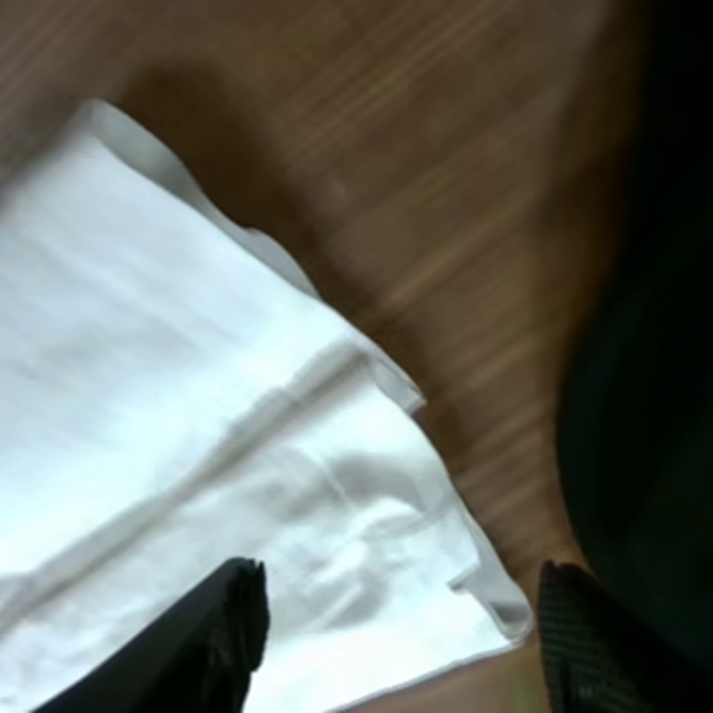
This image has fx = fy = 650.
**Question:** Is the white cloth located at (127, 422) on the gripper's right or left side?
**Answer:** left

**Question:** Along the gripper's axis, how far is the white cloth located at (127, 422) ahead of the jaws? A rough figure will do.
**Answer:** 7 cm

